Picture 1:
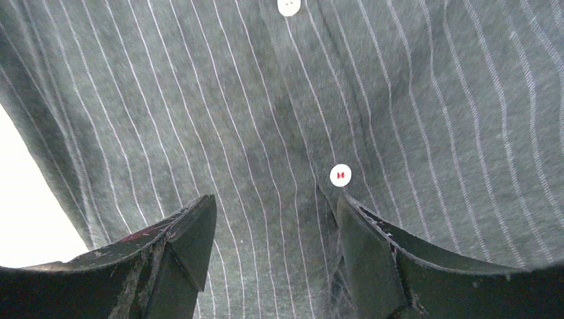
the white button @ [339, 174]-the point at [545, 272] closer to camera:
the point at [545, 272]
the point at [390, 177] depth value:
15.9 cm
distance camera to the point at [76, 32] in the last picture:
16.5 cm
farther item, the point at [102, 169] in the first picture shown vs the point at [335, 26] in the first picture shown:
the point at [102, 169] in the first picture shown
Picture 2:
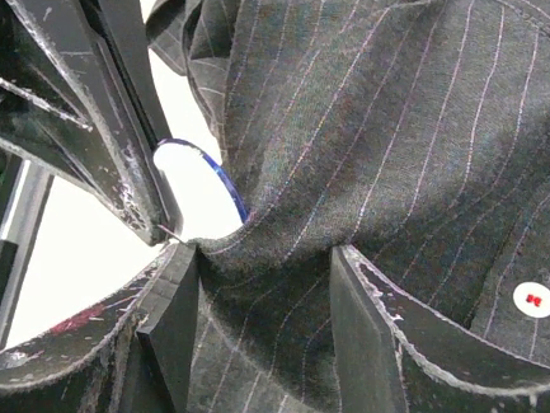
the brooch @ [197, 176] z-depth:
14.2 cm
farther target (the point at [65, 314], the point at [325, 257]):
the point at [65, 314]
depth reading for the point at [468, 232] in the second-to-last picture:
15.4 cm
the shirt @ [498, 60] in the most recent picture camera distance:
17.9 cm
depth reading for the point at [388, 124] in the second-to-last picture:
15.5 cm
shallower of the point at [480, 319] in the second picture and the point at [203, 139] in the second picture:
the point at [480, 319] in the second picture
